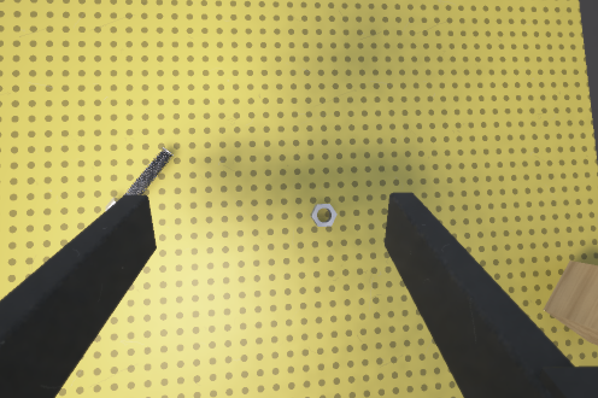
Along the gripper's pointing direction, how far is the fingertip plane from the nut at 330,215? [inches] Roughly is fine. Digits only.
3
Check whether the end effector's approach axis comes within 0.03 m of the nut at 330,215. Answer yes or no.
no
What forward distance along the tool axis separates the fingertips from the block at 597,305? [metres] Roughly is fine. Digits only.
0.04
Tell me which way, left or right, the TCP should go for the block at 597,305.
right
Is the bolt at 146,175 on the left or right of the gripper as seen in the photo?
left
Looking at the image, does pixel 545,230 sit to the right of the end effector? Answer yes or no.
yes
